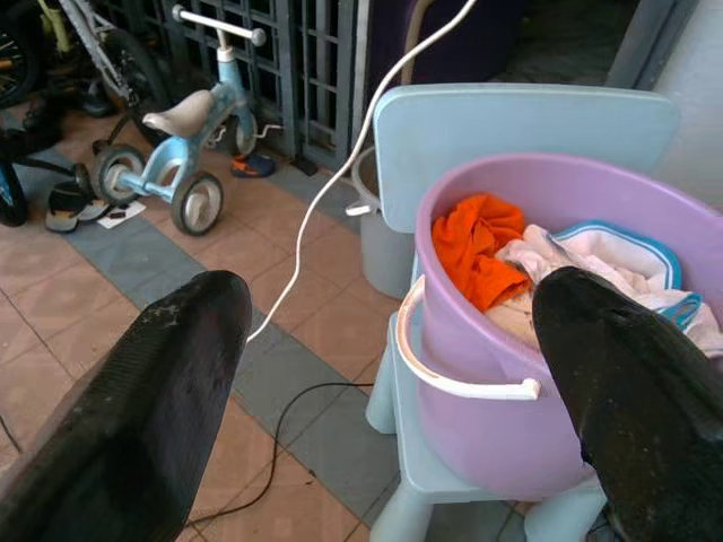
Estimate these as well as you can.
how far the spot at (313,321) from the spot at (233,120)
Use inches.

28.5 in

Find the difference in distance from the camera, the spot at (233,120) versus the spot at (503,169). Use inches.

34.2 in

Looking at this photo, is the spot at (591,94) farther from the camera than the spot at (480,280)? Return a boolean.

True

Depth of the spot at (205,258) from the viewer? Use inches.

46.2 in

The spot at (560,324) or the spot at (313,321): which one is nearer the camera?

The spot at (560,324)

